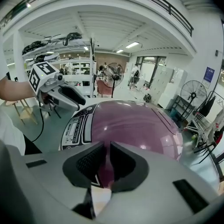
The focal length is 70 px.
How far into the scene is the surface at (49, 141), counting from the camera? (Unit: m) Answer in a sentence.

The estimated depth of the surface at (49, 141) from the camera is 0.91 meters.

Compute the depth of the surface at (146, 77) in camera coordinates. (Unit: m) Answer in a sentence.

The distance between the lens and the surface at (146, 77) is 4.12 meters.

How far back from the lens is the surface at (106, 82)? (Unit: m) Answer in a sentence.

Seen from the camera, the surface at (106, 82) lies at a depth of 2.16 meters.

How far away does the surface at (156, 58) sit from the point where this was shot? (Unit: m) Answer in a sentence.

Measured from the camera, the surface at (156, 58) is 2.95 meters away.

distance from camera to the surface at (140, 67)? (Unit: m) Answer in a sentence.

Relative to the camera, the surface at (140, 67) sits at a depth of 4.52 meters.

